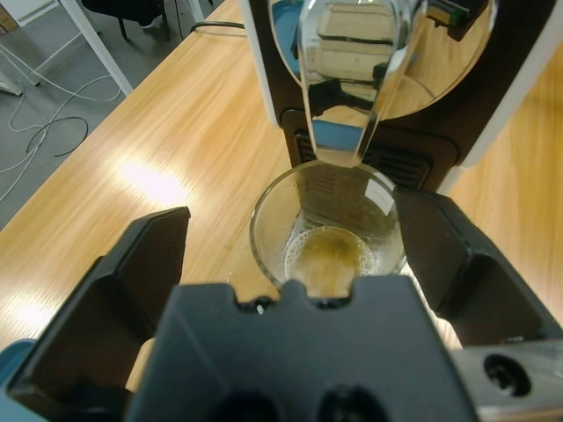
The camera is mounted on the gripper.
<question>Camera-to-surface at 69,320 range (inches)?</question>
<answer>around 2.4 inches</answer>
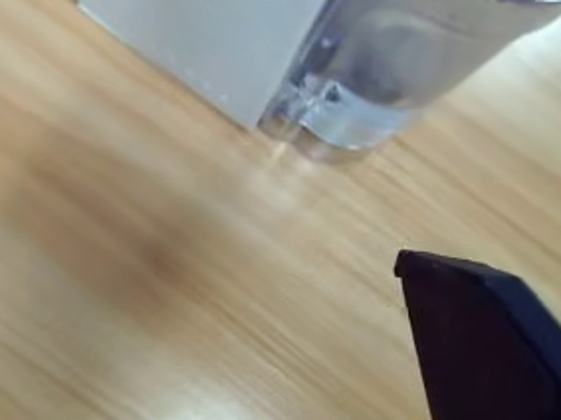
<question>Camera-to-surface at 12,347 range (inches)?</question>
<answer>around 11.4 inches</answer>
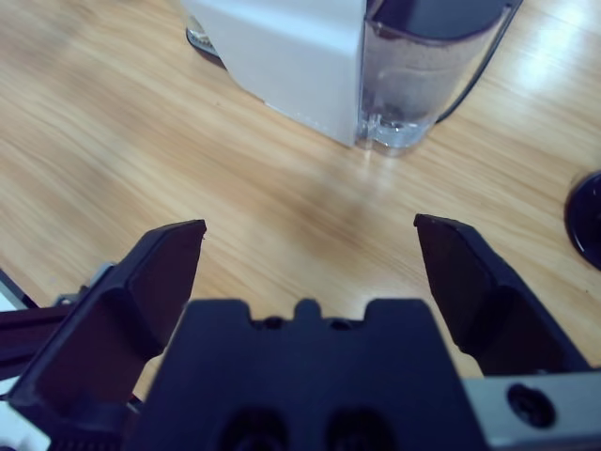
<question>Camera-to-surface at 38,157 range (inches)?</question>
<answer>around 15.4 inches</answer>
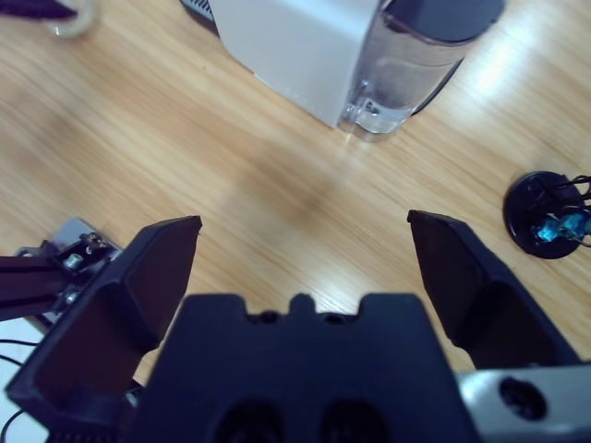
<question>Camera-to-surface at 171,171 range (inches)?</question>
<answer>around 13.2 inches</answer>
